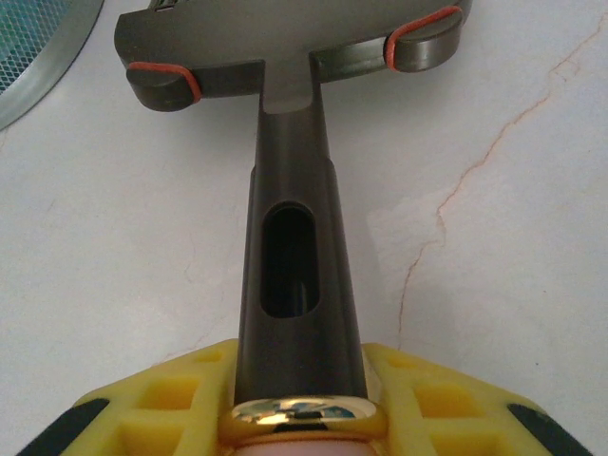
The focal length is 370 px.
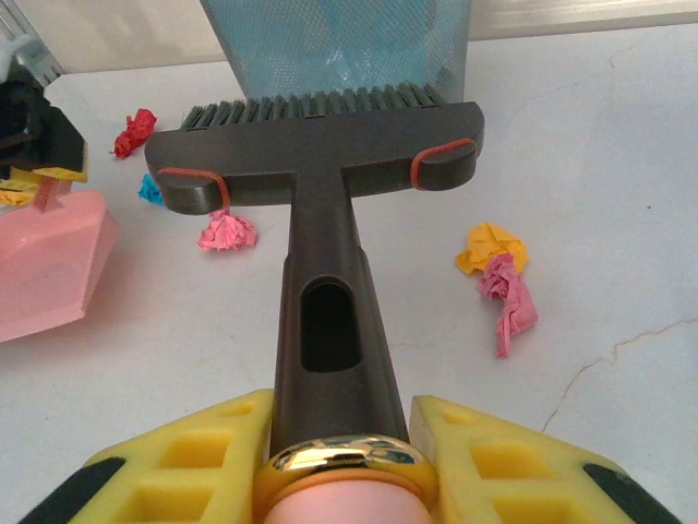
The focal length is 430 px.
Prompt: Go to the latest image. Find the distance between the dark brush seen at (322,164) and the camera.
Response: 151 millimetres

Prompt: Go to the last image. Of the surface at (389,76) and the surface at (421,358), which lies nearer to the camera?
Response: The surface at (421,358)

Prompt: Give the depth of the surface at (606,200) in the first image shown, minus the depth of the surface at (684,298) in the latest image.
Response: -139 millimetres

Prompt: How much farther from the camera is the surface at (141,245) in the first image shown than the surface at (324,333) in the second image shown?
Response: 96 millimetres

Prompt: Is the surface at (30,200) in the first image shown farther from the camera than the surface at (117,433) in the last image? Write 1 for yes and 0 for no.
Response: 0

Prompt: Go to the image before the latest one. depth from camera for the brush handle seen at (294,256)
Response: 92 millimetres

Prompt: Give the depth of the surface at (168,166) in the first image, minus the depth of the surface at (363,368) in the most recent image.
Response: 111 millimetres

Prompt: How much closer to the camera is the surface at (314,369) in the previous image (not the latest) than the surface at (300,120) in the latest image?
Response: 113 millimetres

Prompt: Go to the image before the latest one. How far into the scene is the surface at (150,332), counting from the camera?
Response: 170 millimetres

